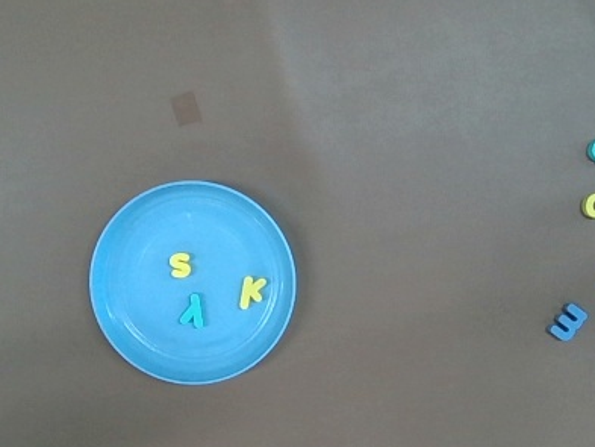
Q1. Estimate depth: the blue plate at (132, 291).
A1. Depth: 56.9 cm.

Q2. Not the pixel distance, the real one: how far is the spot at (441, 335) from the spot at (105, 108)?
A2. It comes to 40.4 cm.

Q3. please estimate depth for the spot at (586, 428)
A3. Its depth is about 62.3 cm.

